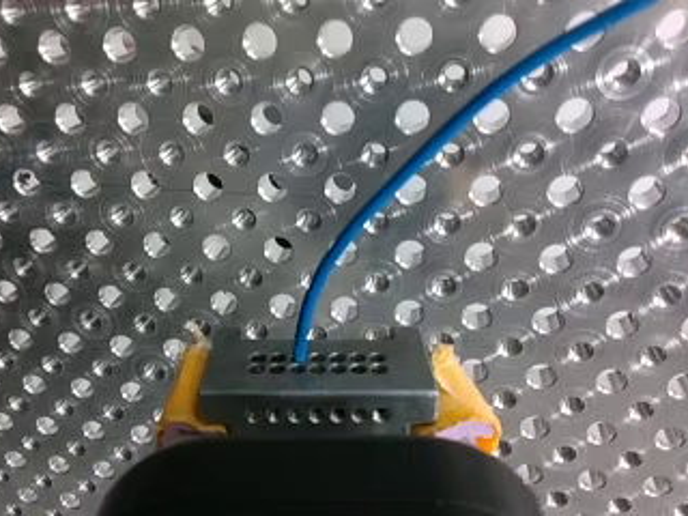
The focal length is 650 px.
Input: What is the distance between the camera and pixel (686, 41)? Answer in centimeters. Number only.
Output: 15.7
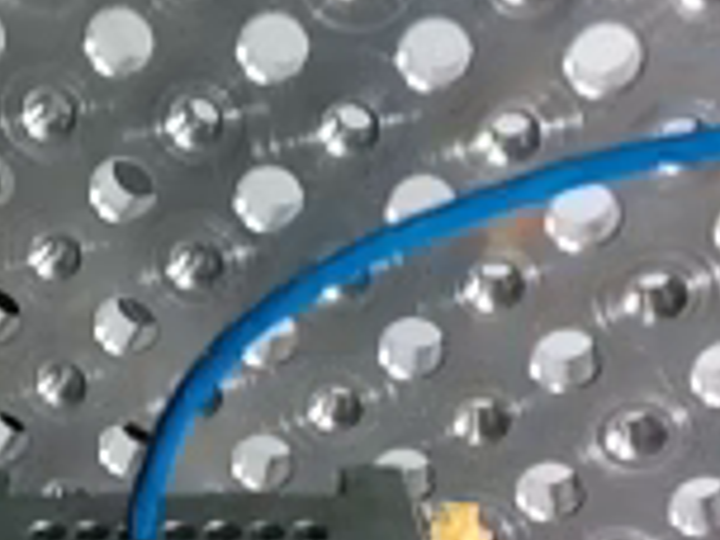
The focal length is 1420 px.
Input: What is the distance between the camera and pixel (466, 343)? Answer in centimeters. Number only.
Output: 19.6
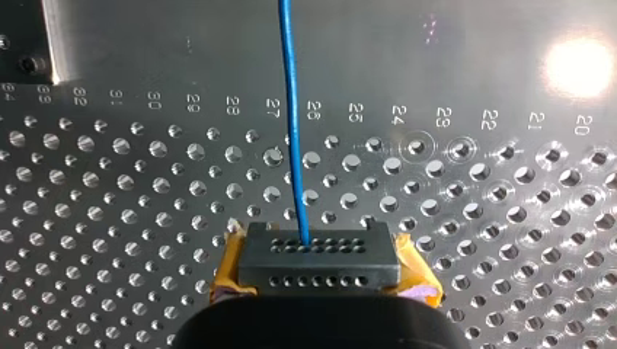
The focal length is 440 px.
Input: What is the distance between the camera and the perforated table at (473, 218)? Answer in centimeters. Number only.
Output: 21.6
